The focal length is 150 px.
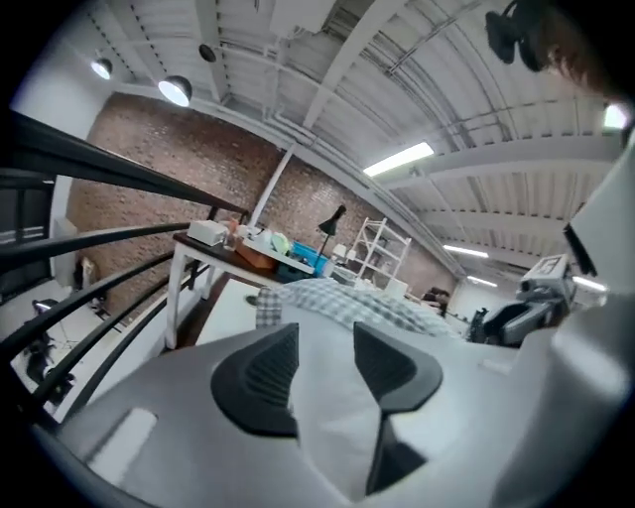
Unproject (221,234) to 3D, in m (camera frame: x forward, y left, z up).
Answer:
(0.727, 0.546, 0.090)

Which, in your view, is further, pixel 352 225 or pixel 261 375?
pixel 352 225

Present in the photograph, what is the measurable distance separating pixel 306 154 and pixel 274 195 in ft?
3.535

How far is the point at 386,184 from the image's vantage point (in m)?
2.757

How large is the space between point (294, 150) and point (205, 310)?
2.998 m

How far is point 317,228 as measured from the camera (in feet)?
10.201

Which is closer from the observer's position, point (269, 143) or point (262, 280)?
point (262, 280)

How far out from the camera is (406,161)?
1.576 m

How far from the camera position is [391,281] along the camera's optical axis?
1.157 m

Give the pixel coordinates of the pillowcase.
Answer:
[348,298]

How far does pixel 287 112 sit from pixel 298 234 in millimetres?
2406

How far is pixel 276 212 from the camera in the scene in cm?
278.4

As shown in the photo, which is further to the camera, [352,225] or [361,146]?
[352,225]

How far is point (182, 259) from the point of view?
56.9 cm

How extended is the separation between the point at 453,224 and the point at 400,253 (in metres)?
1.606

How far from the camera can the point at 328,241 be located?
3.234 m

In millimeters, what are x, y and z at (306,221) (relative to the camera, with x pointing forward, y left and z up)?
(3004, 326, 599)

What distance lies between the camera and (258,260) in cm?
68.9
